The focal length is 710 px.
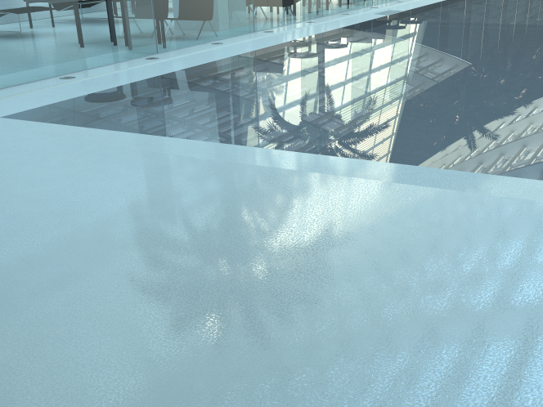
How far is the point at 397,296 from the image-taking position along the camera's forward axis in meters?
3.21

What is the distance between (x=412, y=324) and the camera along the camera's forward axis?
9.71ft

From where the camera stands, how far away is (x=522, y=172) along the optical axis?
5.10 m

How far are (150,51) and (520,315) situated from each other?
8755mm

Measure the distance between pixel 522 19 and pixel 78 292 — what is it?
44.4 ft

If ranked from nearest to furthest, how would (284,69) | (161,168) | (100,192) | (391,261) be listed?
(391,261) < (100,192) < (161,168) < (284,69)

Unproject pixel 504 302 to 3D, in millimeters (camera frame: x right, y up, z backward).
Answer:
(1035, -438, -3115)

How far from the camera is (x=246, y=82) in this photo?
28.9 ft

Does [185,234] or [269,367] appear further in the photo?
[185,234]

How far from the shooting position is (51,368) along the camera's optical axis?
107 inches

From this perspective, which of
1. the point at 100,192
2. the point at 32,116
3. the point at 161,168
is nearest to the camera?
the point at 100,192

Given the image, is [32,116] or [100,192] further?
[32,116]

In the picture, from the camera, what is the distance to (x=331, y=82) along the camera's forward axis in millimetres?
8666

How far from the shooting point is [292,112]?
7.19 metres

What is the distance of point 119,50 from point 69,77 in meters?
1.28

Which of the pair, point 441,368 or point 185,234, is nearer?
point 441,368

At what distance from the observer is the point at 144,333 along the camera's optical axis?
116 inches

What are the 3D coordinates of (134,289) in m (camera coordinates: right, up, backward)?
(-0.65, -0.41, -3.37)

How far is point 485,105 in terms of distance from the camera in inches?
287

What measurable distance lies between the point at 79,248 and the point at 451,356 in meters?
2.12

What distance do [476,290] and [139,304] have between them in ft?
5.07

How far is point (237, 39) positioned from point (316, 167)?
7.58 metres

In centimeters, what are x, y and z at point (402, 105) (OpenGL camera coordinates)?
(132, 96, -735)
